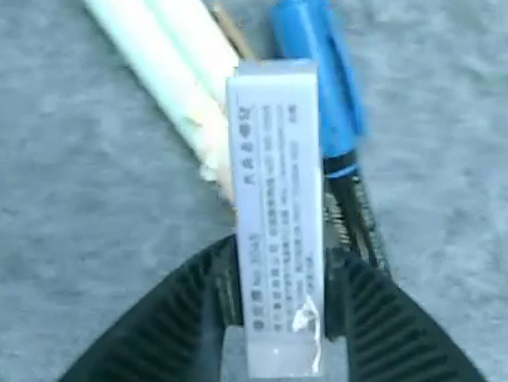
| the blue pen depth value | 13cm |
| sensor-to-small white eraser at pixel 271,96 distance | 10cm |
